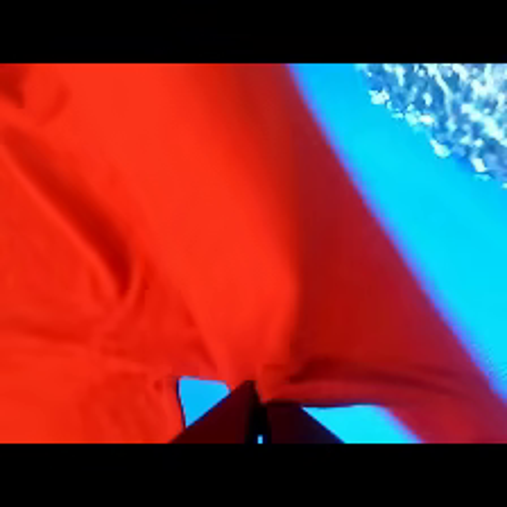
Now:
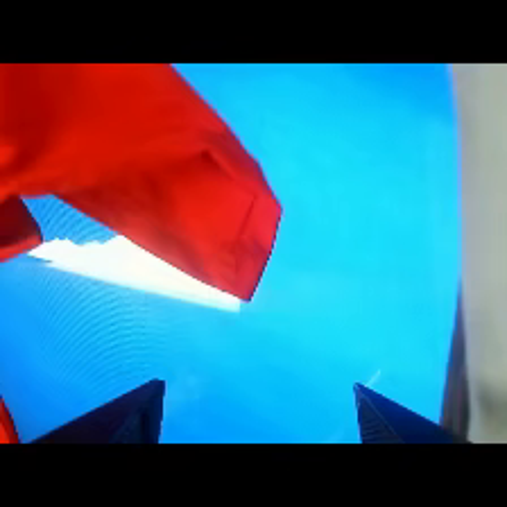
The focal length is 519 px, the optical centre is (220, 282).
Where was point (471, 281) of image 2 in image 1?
out of view
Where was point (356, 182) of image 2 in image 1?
out of view
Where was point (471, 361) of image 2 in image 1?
out of view
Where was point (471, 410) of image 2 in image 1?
out of view
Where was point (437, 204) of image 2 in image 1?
out of view
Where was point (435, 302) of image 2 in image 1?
out of view
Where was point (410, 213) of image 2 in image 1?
out of view
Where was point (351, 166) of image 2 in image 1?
out of view
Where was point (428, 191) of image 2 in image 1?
out of view
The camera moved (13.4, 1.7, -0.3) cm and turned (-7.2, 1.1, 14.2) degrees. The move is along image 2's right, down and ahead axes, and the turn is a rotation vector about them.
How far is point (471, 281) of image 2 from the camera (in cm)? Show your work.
In image 1: out of view, so can't triangulate
Depth ≈ 24.3 cm
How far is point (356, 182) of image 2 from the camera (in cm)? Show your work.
In image 1: out of view, so can't triangulate
Depth ≈ 25.4 cm
